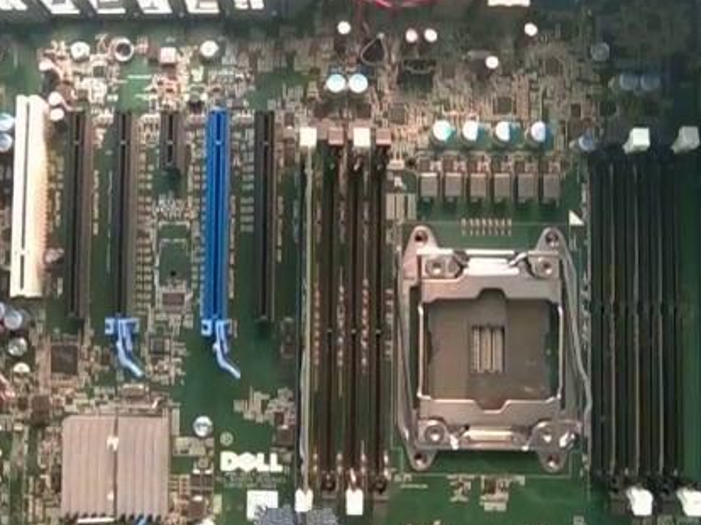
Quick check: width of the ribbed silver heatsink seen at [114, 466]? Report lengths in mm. The breadth of the ribbed silver heatsink seen at [114, 466] is about 45 mm.
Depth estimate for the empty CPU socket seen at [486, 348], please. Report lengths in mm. The distance between the lens and the empty CPU socket seen at [486, 348] is 283 mm.
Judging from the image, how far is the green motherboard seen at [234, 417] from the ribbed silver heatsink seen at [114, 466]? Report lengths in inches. The real-world distance between the green motherboard seen at [234, 417] and the ribbed silver heatsink seen at [114, 466] is approximately 2.2 in.
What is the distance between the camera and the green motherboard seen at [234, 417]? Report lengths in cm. Seen from the camera, the green motherboard seen at [234, 417] lies at a depth of 28.7 cm.
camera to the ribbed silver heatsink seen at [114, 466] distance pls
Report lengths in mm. The ribbed silver heatsink seen at [114, 466] appears at a camera distance of 282 mm.
